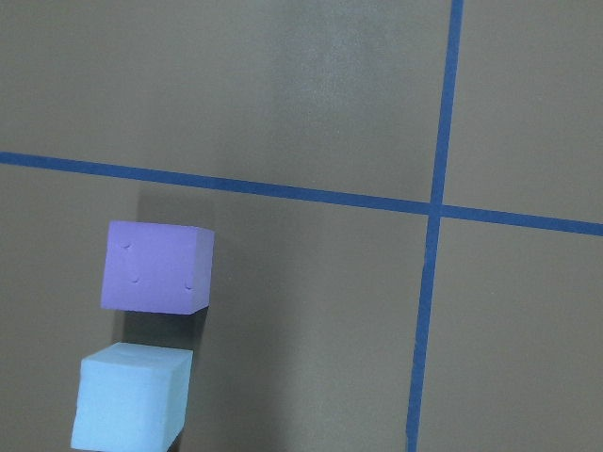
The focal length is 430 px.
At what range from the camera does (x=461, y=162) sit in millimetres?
362

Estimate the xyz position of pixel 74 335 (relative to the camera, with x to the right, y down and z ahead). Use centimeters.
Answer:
(-18.3, 9.0, 35.0)

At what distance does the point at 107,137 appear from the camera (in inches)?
14.24

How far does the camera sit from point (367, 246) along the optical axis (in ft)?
1.171

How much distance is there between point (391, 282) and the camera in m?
0.355

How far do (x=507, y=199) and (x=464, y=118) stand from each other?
0.077 m

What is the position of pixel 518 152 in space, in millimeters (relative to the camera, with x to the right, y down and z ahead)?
(181, -60, 363)

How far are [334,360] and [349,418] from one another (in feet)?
0.155

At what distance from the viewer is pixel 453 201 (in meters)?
0.360

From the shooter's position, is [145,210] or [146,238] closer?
[146,238]

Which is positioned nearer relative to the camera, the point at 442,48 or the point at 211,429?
the point at 211,429

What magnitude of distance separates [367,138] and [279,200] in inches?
3.54

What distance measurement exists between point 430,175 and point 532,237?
99mm

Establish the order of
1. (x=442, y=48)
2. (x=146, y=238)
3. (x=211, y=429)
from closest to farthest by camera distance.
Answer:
(x=146, y=238) < (x=211, y=429) < (x=442, y=48)

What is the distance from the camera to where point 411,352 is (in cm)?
35.1

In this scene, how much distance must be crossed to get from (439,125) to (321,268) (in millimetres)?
155

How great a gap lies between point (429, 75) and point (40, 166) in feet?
1.095

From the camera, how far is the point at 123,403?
0.900ft

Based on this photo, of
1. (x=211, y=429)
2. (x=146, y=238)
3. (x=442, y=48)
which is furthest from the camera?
(x=442, y=48)

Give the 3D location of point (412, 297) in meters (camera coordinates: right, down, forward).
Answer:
(0.090, 0.059, 0.355)

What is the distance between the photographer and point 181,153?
36.1 centimetres

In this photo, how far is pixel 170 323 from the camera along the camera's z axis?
35.2 cm
